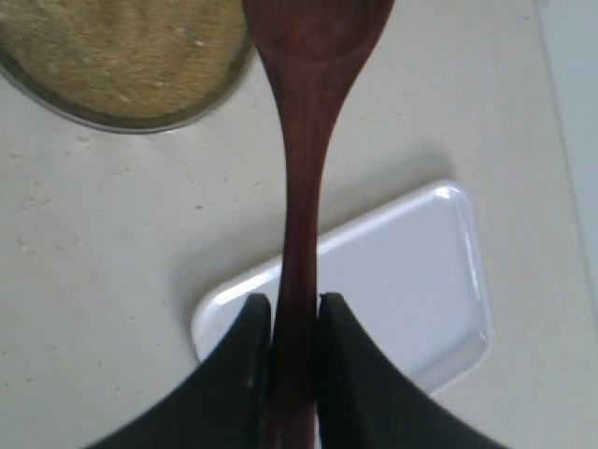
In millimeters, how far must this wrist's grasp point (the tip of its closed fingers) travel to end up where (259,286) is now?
229

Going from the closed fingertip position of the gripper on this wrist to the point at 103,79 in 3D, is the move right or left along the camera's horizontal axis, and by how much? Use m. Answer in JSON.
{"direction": "left", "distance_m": 0.098}

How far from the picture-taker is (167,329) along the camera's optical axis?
1.063 feet

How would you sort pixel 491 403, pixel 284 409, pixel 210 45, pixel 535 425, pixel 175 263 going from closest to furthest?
pixel 284 409 → pixel 210 45 → pixel 175 263 → pixel 491 403 → pixel 535 425

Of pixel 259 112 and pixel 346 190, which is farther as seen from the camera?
pixel 346 190

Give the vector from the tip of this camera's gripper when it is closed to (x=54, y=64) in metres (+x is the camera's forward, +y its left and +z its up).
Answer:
(0.105, 0.117, 0.100)

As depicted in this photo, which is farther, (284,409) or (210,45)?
(210,45)

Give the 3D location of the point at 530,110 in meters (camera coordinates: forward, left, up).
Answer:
(0.433, -0.218, 0.088)

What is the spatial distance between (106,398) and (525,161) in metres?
0.409

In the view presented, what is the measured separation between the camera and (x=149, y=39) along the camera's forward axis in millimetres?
245

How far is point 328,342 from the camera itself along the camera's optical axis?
3.80 inches

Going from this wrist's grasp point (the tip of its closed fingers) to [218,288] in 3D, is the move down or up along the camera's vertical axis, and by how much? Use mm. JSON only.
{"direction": "down", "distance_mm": 27}

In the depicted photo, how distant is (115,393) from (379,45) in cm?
31.4

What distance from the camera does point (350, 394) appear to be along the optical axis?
7.6cm

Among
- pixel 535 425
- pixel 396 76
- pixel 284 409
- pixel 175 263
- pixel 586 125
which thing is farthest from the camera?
pixel 535 425

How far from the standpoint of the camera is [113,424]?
32.1cm

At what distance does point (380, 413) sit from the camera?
0.070 m

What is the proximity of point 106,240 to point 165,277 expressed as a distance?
0.153ft

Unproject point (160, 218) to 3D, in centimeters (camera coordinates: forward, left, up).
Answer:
(30.6, 9.1, -0.9)

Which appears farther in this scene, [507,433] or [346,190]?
[507,433]

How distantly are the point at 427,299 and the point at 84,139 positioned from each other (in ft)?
1.024

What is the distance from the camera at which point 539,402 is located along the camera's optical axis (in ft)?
1.736

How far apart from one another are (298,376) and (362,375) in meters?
0.021

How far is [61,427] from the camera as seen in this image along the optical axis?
307 millimetres

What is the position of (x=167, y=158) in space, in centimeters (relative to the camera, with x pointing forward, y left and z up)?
(30.0, 8.4, 3.0)

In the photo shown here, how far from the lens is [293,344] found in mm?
99

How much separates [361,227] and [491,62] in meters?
0.186
